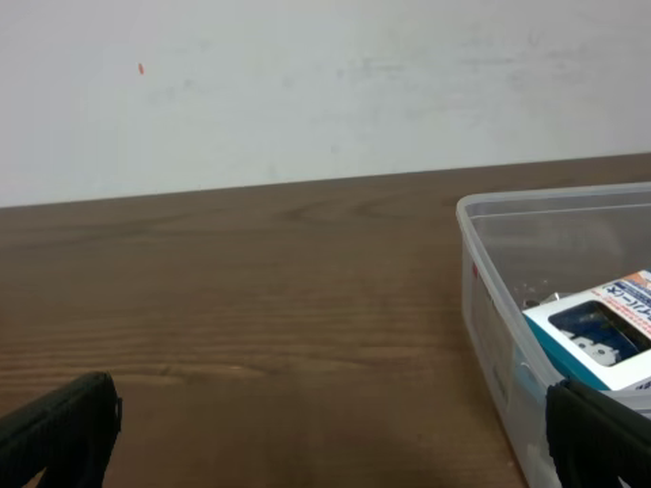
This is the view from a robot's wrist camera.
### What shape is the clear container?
It is roughly rectangular with rounded corners.

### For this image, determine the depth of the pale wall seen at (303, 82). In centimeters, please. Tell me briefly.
I'd say 55.1 centimetres.

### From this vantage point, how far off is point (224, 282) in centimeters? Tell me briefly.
I'd estimate 43.0 centimetres.

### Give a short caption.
Plastic bin on a brown wooden surface

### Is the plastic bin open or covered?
The bin is open at the top.

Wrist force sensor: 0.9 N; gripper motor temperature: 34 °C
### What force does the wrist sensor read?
0.9 N

